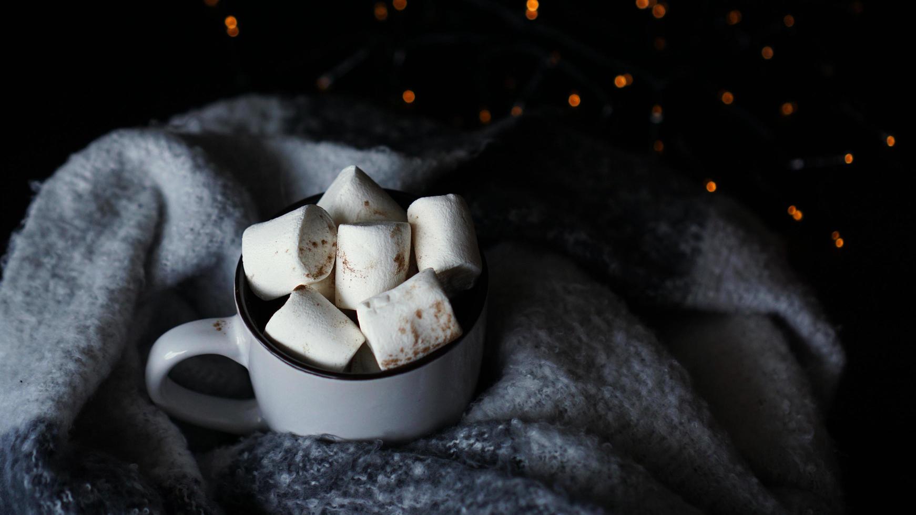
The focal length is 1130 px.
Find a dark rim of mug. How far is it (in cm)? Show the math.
Location: (348, 376)
Edges: (240, 313), (482, 312)
Apparent size = sqrt((482 - 240)**2 + (313 - 312)**2) = 242 px
Physical size ~ 8.4 cm
Depth = focal length * physical size / apparent size = 1130 * 8.4 / 242 = 39.2 cm
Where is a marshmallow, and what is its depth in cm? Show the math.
Location: (408, 320)
Edges: (367, 343), (447, 298)
Apparent size = sqrt((447 - 367)**2 + (343 - 298)**2) = 92 px
Physical size ~ 3.1 cm
Depth = focal length * physical size / apparent size = 1130 * 3.1 / 92 = 38.1 cm
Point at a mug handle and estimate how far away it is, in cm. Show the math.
Location: (196, 401)
Edges: (177, 327), (235, 433)
Apparent size = sqrt((235 - 177)**2 + (433 - 327)**2) = 121 px
Physical size ~ 4.5 cm
Depth = focal length * physical size / apparent size = 1130 * 4.5 / 121 = 42.0 cm
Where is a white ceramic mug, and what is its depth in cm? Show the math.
Location: (314, 386)
Edges: (146, 375), (476, 378)
Apparent size = sqrt((476 - 146)**2 + (378 - 375)**2) = 330 px
Physical size ~ 11.7 cm
Depth = focal length * physical size / apparent size = 1130 * 11.7 / 330 = 40.1 cm
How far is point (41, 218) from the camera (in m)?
0.48
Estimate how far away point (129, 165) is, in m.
0.51
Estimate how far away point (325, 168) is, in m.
0.52
